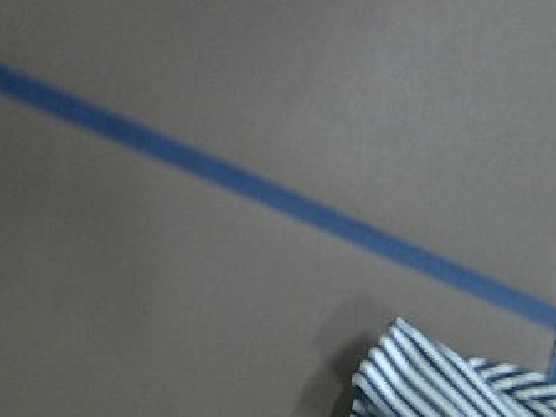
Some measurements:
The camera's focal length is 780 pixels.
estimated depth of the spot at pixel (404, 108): 32.3 centimetres
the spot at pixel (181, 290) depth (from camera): 27.5 centimetres
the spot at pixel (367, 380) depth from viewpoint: 28.9 centimetres
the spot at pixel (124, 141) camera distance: 27.8 centimetres
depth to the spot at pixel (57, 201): 26.6 centimetres
